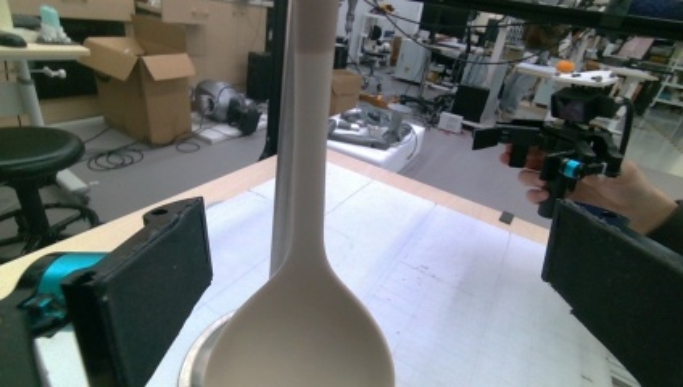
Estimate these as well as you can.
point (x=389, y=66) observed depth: 4.8 m
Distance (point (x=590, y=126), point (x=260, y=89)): 3.1 m
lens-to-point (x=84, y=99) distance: 2.3 m
